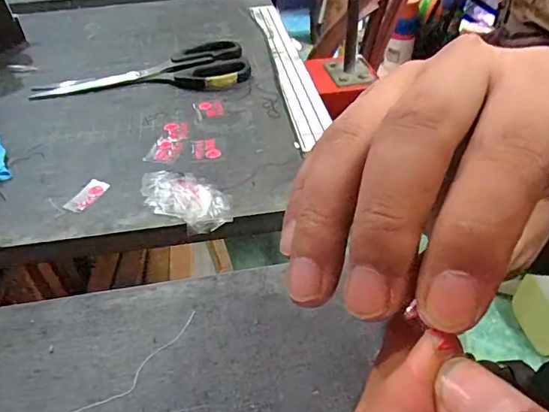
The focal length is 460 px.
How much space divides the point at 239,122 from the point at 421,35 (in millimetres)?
1516

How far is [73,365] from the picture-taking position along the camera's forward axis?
218mm

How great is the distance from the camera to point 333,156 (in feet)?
0.451

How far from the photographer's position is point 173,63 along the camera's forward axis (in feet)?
1.479

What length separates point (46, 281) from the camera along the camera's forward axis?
11.65 inches

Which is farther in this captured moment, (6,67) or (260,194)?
(6,67)

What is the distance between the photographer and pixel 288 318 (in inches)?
9.28

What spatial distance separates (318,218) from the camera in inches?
5.22

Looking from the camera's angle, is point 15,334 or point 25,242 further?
point 25,242

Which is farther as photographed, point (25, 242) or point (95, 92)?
point (95, 92)

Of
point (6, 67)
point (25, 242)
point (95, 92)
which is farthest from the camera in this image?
point (6, 67)

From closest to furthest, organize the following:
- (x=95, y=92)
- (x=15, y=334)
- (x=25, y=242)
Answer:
(x=15, y=334), (x=25, y=242), (x=95, y=92)

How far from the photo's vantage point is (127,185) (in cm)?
32.0

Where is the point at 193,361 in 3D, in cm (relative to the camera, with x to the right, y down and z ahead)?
(-4.0, 7.5, 21.9)

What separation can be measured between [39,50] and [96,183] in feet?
0.924

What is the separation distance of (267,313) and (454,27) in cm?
166.8

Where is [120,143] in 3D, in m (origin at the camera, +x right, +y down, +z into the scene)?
(-0.123, -0.049, 0.365)

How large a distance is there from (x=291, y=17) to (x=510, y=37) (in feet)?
5.164

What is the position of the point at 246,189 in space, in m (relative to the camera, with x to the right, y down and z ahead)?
(-0.019, -0.011, 0.314)

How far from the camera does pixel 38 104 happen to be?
41.6 cm

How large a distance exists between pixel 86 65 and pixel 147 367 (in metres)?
0.366

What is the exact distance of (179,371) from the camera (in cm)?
21.5

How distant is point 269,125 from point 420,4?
1.565 meters
